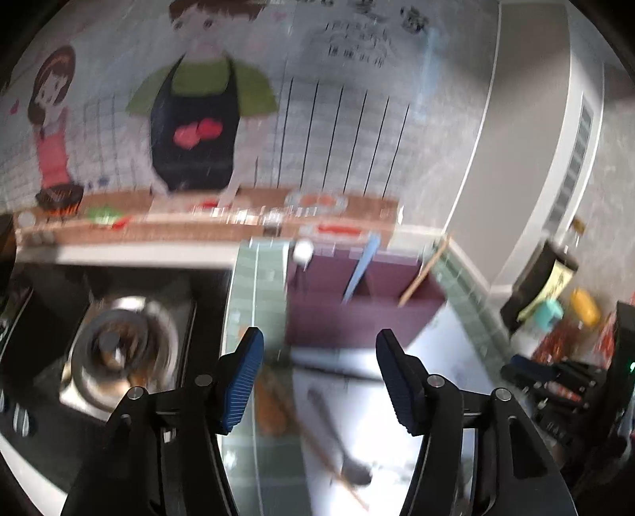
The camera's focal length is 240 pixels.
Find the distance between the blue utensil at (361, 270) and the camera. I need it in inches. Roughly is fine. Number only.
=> 12
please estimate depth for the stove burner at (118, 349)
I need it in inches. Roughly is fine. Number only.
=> 8
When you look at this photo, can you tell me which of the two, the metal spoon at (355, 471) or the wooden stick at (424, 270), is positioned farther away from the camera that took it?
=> wooden stick
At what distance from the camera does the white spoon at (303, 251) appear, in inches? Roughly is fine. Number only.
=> 11
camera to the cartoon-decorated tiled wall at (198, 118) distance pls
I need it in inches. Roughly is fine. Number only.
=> 12
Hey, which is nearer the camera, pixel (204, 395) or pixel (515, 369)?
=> pixel (204, 395)
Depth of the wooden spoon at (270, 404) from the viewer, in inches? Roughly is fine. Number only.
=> 9
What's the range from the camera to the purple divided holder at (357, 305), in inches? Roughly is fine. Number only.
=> 10
